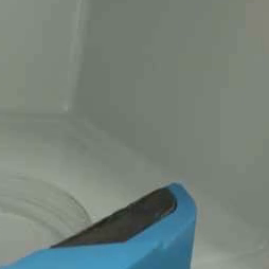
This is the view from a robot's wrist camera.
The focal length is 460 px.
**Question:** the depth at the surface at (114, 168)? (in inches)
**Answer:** About 12.6 inches.

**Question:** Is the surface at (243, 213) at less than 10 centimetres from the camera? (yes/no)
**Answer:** No.

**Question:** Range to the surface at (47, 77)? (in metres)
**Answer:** About 0.407 metres.

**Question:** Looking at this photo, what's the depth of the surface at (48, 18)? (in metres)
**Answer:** About 0.392 metres.

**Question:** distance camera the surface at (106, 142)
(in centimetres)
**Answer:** About 36.5 centimetres.

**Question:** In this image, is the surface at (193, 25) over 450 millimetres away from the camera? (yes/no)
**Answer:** No.

